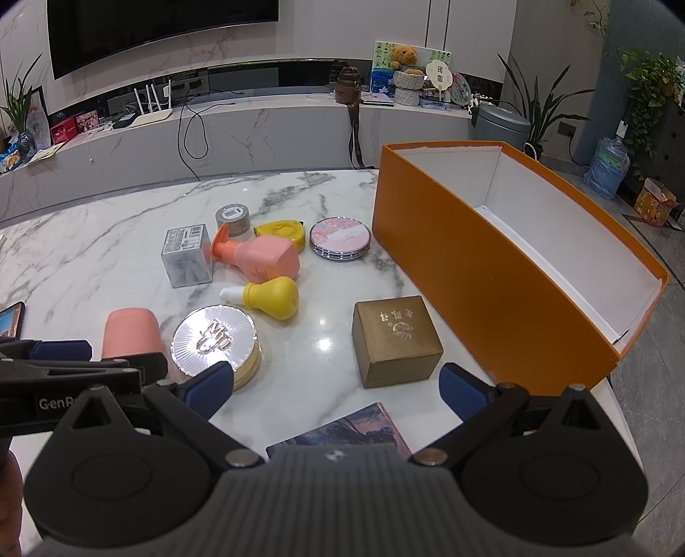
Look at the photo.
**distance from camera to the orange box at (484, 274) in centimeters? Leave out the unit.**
23.2

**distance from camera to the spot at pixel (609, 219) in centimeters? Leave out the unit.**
26.5

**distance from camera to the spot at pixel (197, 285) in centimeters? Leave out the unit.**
32.1

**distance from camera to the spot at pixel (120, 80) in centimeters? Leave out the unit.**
108.2

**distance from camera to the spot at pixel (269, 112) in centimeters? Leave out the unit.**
116.8

